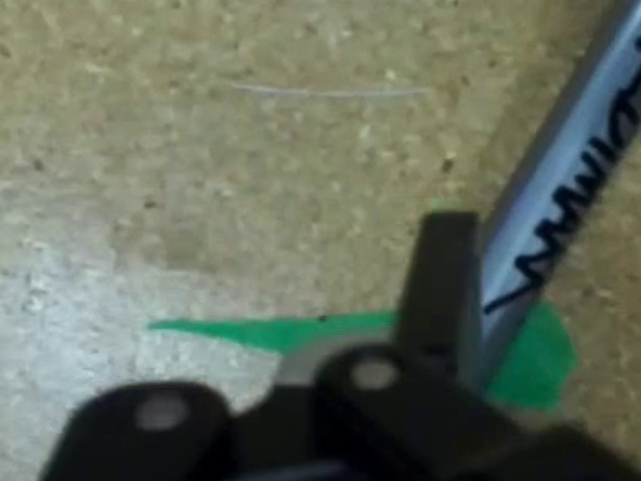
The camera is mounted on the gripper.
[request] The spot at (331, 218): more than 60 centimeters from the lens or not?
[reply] No.
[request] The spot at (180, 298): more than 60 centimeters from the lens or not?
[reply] No.
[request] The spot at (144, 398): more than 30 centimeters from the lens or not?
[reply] No.
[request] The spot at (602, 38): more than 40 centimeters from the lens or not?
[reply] No.
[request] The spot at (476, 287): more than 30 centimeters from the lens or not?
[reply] No.
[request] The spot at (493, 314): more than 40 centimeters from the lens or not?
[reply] No.
